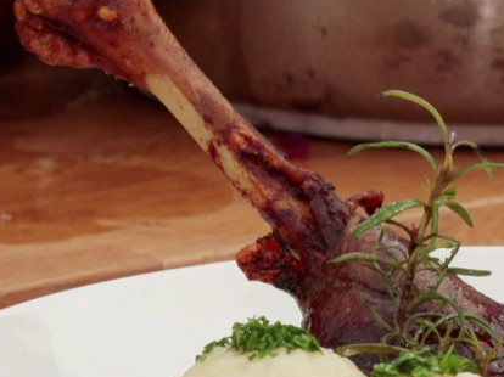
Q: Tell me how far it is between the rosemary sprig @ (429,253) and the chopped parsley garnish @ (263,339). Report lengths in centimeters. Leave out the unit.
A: 6.6
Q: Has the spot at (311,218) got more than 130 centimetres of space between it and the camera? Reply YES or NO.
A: NO
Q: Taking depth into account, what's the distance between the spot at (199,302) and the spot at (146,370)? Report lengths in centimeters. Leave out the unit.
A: 3.6
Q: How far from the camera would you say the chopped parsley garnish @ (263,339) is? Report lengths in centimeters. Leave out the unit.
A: 57.7
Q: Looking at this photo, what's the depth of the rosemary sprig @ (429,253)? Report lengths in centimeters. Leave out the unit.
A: 62.5
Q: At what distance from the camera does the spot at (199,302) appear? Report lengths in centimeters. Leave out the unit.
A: 69.2
